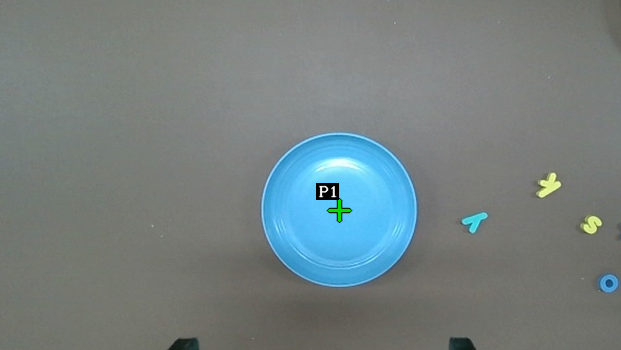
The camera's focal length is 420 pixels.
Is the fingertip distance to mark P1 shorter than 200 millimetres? no
